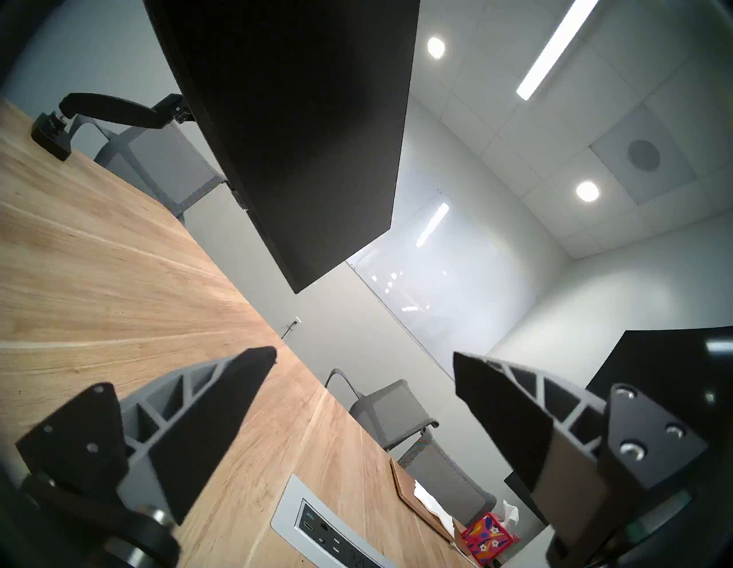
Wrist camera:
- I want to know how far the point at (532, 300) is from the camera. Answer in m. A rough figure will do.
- About 2.65 metres
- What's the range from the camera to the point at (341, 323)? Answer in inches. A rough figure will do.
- About 103 inches
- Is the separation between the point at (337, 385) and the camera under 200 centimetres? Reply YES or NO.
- NO
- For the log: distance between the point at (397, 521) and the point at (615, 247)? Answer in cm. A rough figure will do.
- About 282 centimetres
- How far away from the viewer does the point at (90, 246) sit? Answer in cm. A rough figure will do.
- About 34 centimetres
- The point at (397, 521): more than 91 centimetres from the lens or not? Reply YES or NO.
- NO
